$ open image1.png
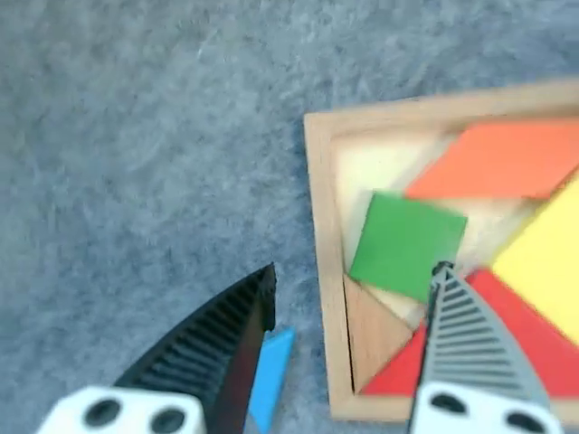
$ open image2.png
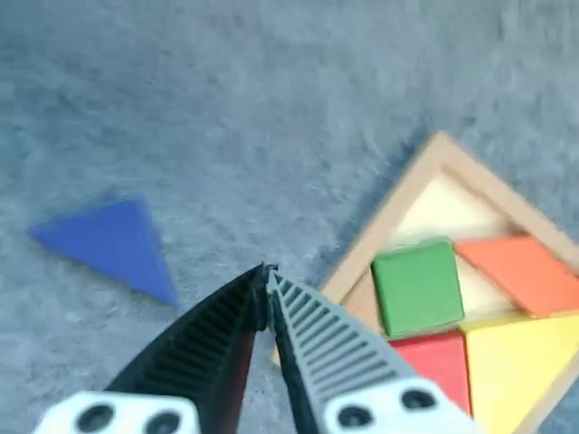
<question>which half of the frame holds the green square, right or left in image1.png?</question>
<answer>Right.</answer>
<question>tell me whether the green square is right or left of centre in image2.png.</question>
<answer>Right.</answer>
